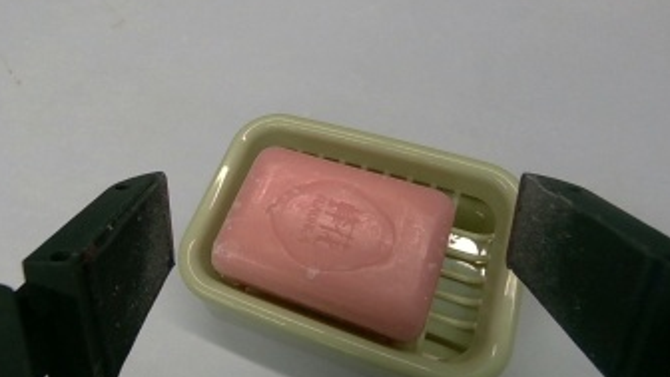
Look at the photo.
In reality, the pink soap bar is 0.052 m wide.
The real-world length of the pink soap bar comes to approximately 0.074 m.
